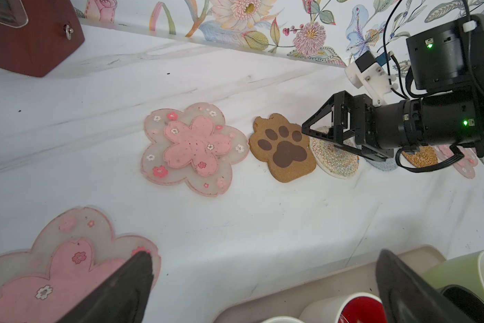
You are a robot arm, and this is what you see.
<question>Find the depth of the pink flower coaster seen at [195, 149]. Round it.</question>
<answer>~34 cm</answer>
<question>For a two-finger grasp, how wide is the pink flower coaster seen at [195, 149]? Round it.</question>
<answer>~14 cm</answer>
